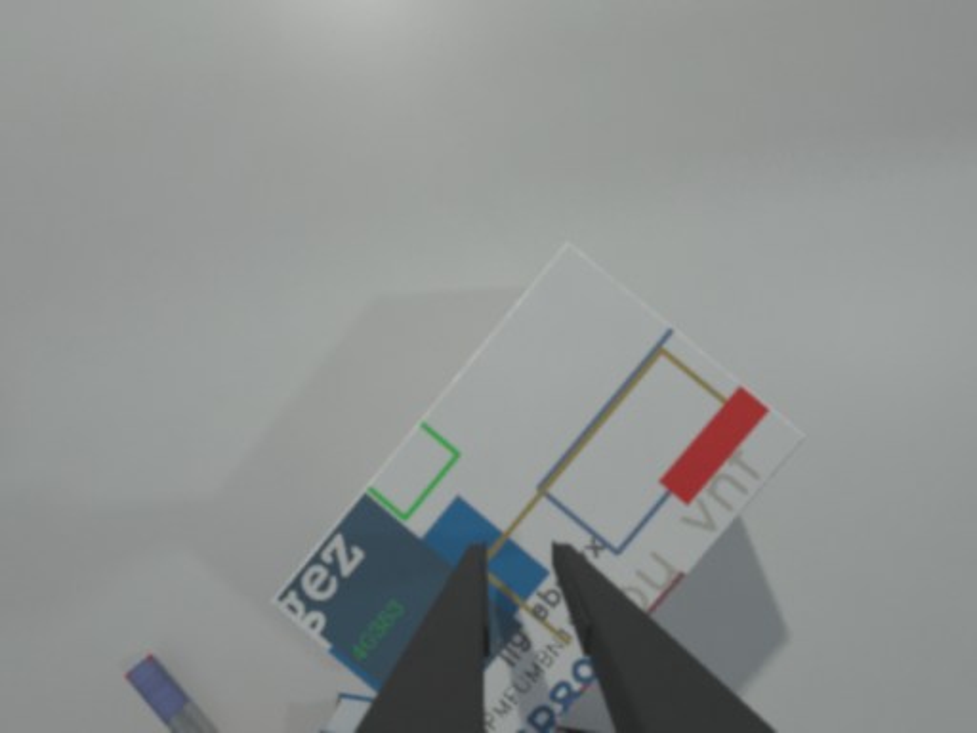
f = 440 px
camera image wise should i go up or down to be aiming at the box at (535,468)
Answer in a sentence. Going by the hand-eye camera, the hand must shift toward the box up.
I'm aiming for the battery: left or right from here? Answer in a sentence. Compared with the jaws, the battery is off to the left.
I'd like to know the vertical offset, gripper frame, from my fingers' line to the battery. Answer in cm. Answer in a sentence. According to the wrist camera, the battery sits relative to the claw's center line at 9.4 cm down.
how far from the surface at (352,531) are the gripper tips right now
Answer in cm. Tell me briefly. The surface at (352,531) lies roughly 4.6 cm from the fingertips.
